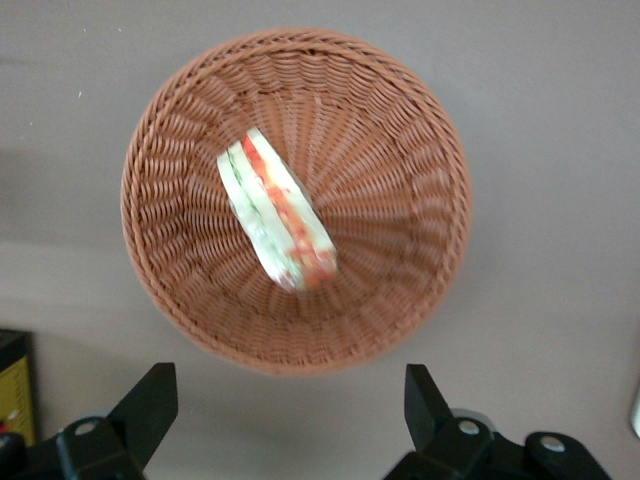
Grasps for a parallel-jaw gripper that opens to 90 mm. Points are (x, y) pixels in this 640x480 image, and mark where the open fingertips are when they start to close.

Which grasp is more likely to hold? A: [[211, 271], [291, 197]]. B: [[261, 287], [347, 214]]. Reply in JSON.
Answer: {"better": "B", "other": "slips"}

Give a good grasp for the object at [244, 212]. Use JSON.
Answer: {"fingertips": [[257, 264], [325, 210]]}

